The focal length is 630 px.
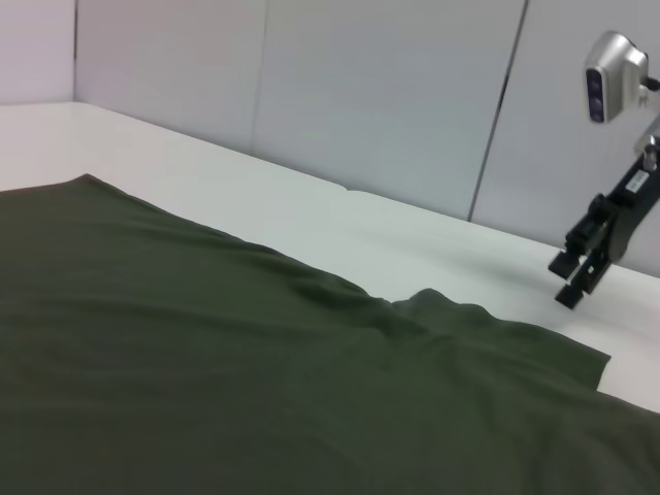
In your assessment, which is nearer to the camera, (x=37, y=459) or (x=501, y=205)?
(x=37, y=459)

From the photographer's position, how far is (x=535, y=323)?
0.590 meters

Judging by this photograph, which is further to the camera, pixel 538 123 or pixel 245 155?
pixel 245 155

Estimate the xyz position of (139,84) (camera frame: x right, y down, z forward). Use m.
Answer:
(-0.311, -0.285, 1.075)

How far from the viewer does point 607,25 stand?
74.6 cm

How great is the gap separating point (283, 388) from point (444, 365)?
0.133 m

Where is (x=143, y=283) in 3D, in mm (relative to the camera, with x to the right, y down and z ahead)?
(-151, 27, 532)

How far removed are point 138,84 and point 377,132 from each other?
44.2 centimetres

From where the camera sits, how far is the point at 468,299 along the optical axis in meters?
0.618

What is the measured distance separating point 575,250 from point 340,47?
482 millimetres

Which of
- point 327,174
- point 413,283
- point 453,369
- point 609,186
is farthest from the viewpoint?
point 327,174

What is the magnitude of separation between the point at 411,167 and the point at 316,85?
0.623ft

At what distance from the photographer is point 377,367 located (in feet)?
1.522

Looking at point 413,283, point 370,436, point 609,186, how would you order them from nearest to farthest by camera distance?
point 370,436 → point 413,283 → point 609,186

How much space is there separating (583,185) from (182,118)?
2.090ft

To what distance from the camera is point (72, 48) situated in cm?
109.7

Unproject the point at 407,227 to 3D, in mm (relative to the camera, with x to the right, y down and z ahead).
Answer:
(109, -31, 807)

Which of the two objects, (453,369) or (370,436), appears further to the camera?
(453,369)

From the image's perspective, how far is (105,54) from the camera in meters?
1.085

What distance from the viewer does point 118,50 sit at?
42.22 inches

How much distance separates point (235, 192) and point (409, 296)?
0.317 meters

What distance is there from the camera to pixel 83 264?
544 millimetres

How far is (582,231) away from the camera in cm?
56.3
